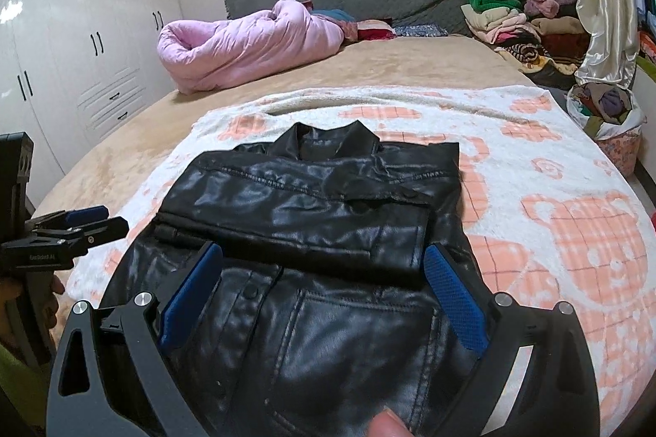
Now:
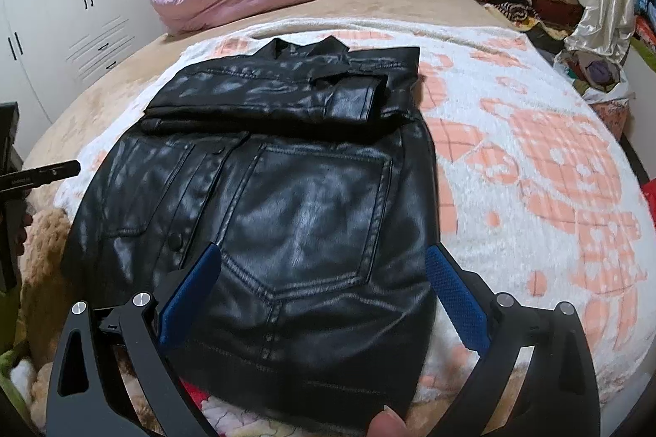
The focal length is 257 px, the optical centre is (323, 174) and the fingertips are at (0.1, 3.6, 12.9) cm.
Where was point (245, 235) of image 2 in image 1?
[295, 396]
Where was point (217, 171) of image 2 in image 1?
[254, 319]
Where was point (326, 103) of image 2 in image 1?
[371, 247]
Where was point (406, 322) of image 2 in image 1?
out of view
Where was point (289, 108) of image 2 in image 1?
[328, 248]
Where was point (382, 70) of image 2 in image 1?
[425, 186]
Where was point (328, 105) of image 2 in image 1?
[373, 248]
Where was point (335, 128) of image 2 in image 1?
[381, 273]
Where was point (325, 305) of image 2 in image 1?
out of view
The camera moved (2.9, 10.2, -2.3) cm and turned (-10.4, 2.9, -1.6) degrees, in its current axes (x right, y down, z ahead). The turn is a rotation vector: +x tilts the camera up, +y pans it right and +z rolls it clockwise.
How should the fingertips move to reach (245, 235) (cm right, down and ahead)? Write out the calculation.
In image 1: (295, 396)
Lens distortion: too large to triangulate
Depth ≈ 20.7 cm
Right of the camera ≈ -6.6 cm
Down from the camera ≈ 5.2 cm
From the fingertips = (right, down, depth) − fingertips = (-6.6, 5.2, 20.7) − (0.1, 3.6, 12.9) = (-6.7, 1.6, 7.8) cm
Between the fingers? no
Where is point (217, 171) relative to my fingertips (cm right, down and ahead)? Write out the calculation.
In image 1: (254, 319)
Lens distortion: too large to triangulate
Depth ≈ 25.2 cm
Right of the camera ≈ -11.0 cm
Down from the camera ≈ -0.3 cm
From the fingertips = (right, down, depth) − fingertips = (-11.0, -0.3, 25.2) − (0.1, 3.6, 12.9) = (-11.1, -3.9, 12.3) cm
Between the fingers? no
